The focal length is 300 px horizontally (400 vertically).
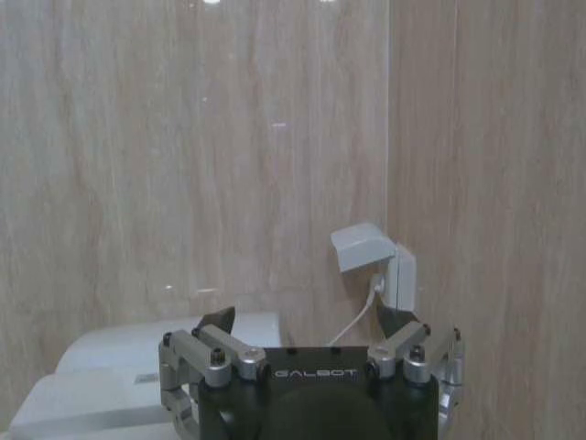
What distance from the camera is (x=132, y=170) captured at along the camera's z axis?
655 millimetres

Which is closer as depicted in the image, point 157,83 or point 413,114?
point 413,114

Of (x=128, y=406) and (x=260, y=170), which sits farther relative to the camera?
(x=260, y=170)

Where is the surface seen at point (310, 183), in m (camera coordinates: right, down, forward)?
(0.035, -0.076, 0.690)

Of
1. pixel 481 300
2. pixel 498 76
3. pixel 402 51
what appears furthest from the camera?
pixel 402 51

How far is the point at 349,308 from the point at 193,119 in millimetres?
494

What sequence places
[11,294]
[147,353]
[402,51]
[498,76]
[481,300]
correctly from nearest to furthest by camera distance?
[498,76] < [481,300] < [147,353] < [402,51] < [11,294]

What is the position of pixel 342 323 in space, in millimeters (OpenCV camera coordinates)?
(118, 179, 741)

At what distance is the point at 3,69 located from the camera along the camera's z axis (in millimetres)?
615

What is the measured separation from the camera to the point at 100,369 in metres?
0.481

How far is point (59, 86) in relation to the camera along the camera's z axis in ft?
2.044

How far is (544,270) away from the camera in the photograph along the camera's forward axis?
0.309 metres

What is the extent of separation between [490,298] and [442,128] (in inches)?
8.30

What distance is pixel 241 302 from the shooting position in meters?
0.717

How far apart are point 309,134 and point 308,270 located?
24.2 cm

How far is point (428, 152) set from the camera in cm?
52.4

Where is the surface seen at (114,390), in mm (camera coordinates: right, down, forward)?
(-277, 187, 449)

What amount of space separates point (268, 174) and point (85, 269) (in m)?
0.454

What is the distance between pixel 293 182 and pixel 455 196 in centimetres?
34.7

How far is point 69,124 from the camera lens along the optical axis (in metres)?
0.633

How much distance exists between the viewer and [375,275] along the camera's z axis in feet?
2.043

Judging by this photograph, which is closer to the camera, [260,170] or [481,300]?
[481,300]

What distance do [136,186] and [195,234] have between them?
150 millimetres
